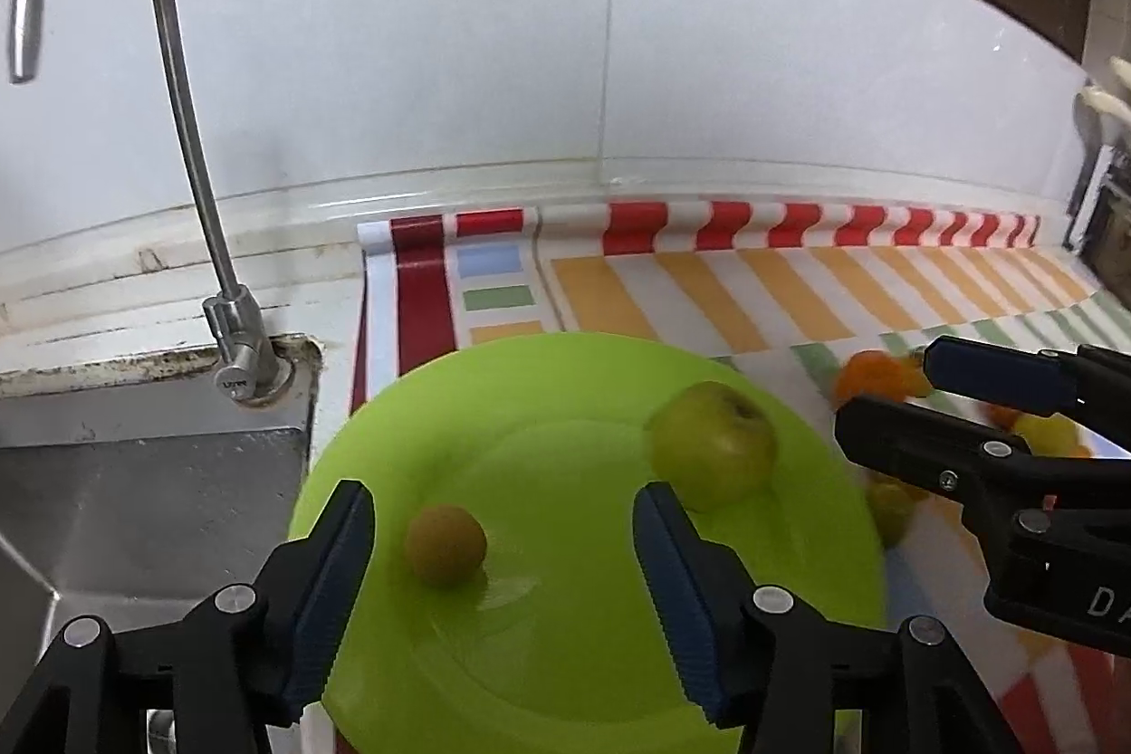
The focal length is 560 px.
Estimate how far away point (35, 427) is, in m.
0.263
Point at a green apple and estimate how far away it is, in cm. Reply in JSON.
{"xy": [708, 440], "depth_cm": 18.3}
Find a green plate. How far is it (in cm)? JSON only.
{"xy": [522, 701], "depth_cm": 14.9}
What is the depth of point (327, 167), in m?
0.318
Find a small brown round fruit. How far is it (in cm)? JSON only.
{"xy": [446, 542], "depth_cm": 17.6}
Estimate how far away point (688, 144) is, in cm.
34.6
